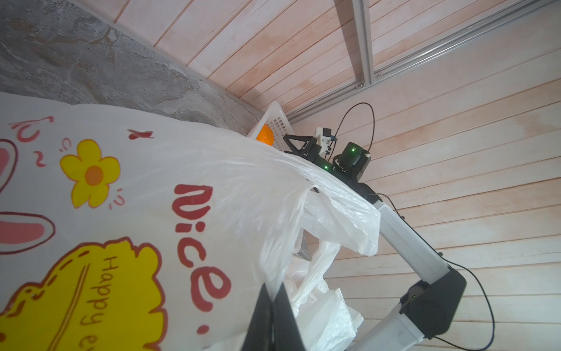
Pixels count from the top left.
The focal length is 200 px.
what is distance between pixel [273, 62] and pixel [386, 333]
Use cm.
around 66.2 centimeters
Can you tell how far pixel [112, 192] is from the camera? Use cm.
around 15.4 centimeters
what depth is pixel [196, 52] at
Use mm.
around 450 millimeters
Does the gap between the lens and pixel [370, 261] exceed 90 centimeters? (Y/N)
N
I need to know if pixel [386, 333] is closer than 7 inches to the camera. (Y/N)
N
